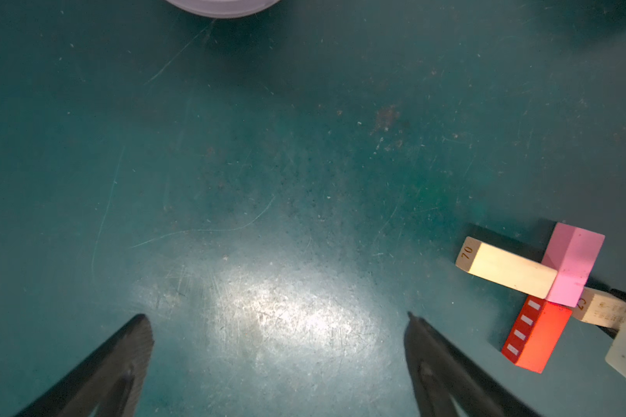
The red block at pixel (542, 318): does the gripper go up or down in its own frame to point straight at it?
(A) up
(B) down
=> B
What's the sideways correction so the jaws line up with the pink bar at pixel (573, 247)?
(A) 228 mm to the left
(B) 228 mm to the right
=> B
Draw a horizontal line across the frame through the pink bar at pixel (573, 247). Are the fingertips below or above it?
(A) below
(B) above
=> A
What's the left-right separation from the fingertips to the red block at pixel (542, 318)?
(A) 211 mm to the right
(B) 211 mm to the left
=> A
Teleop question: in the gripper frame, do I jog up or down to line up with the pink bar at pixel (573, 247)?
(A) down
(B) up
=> A
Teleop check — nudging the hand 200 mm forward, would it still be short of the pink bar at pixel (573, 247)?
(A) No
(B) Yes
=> A
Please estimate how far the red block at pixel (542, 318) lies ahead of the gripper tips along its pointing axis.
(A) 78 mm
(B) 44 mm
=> A
